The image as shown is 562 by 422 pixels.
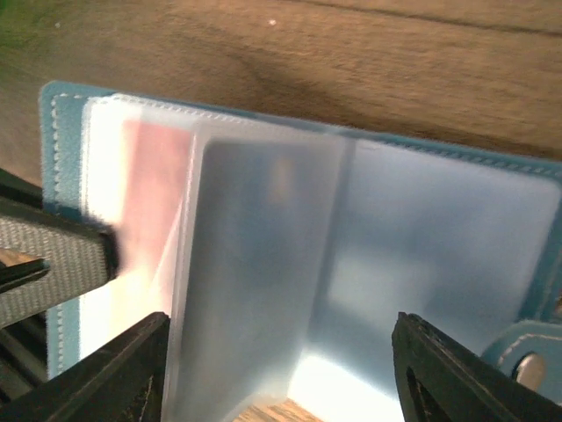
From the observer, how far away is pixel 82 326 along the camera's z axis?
0.112 metres

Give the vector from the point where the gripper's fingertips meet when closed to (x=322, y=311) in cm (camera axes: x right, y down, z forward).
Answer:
(1.5, 0.3, 3.3)

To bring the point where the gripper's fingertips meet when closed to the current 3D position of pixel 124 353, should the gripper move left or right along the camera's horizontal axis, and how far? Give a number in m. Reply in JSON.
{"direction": "left", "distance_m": 0.034}

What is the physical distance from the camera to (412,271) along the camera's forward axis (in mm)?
113

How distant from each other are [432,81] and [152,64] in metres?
0.125

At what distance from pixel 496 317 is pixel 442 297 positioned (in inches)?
0.62

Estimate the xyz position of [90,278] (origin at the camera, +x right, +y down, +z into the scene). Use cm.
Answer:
(-5.4, 1.9, 9.7)

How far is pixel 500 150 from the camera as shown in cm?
10.4

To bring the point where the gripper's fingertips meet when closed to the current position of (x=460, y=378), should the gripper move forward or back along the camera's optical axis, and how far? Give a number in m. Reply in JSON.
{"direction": "back", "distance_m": 0.032}

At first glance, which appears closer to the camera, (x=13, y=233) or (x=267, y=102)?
(x=13, y=233)

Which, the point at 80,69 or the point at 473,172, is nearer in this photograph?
the point at 473,172

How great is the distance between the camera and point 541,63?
99mm

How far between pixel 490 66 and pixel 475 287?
68 mm

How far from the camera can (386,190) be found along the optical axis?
114mm

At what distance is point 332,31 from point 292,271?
0.289 ft

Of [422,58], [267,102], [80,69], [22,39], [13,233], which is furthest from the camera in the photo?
[22,39]

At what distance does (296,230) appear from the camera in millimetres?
114

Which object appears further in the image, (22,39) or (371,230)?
(22,39)

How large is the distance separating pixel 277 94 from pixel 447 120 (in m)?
0.063

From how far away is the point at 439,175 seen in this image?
0.351 feet

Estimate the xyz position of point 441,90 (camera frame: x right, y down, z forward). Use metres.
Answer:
(0.053, -0.039, 0.110)

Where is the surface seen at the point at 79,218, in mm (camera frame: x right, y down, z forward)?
(-59, 2, 100)

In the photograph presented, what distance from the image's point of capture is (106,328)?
109 mm

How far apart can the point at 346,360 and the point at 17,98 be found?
24.0cm

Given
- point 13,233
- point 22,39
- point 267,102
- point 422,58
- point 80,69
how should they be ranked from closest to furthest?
point 13,233
point 422,58
point 267,102
point 80,69
point 22,39

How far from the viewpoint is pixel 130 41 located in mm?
168

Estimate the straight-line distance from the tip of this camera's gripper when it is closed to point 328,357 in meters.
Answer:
0.043
